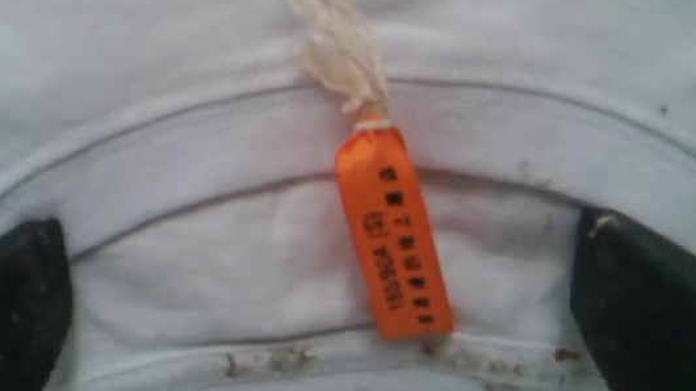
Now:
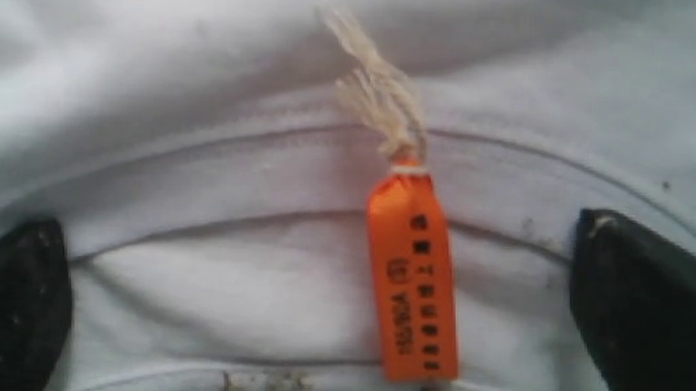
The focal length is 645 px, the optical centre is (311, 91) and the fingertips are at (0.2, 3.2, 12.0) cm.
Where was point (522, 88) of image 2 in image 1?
[500, 26]
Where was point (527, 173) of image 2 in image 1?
[517, 115]
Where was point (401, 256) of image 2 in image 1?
[375, 210]
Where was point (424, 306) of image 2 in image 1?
[407, 258]
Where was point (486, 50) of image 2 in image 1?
out of view
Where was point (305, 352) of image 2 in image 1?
[306, 324]
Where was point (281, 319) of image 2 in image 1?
[280, 292]
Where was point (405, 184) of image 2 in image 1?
[369, 139]
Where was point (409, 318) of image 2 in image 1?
[393, 272]
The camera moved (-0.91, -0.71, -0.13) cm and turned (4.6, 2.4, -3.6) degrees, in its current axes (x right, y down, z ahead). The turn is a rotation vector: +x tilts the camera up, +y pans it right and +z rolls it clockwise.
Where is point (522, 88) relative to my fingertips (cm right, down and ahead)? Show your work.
Match in image 1: (500, 26)
Lens distortion: small
With the camera's turn undone = (500, 26) rotated by (-4.6, -2.4, 3.6) degrees = (472, 89)
Disparity in x = 472 - 522 = -50 px
Pixels from centre = 472 - 311 = 161 px
Depth = (focal length * move right - pixels from centre * move ahead) / disparity = (645 * (-0.91) - 161 * (-0.13)) / (-50) = (-586.95 - (-20.93)) / (-50) = -566.02 / (-50) = 11.3 cm
Right of the camera = (x - centre x) * depth / focal length = (522 - 311) * 11.3 / 645 = 3.7 cm
Down from the camera = (y - centre y) * depth / focal length = (88 - 91) * 11.3 / 645 = -0.1 cm
From the fingertips = (right, down, depth) - fingertips = (3.7, -0.1, 11.3) - (0.2, 3.2, 12.0) = (3.5, -3.3, -0.7) cm
If I closed now, would that point be between the fingertips? no
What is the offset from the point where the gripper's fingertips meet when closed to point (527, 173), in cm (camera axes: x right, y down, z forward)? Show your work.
Match in image 1: (517, 115)
Lens distortion: small
With the camera's turn undone = (517, 115) rotated by (-4.6, -2.4, 3.6) degrees = (485, 178)
Disparity in x = 485 - 527 = -42 px
Pixels from centre = 485 - 311 = 174 px
Depth = (focal length * move right - pixels from centre * move ahead) / disparity = (645 * (-0.91) - 174 * (-0.13)) / (-42) = (-586.95 - (-22.62)) / (-42) = -564.33 / (-42) = 13.4 cm
Right of the camera = (x - centre x) * depth / focal length = (527 - 311) * 13.4 / 645 = 4.5 cm
Down from the camera = (y - centre y) * depth / focal length = (173 - 91) * 13.4 / 645 = 1.7 cm
From the fingertips = (right, down, depth) - fingertips = (4.5, 1.7, 13.4) - (0.2, 3.2, 12.0) = (4.3, -1.5, 1.4) cm
If I closed now, would that point be between the fingertips? no
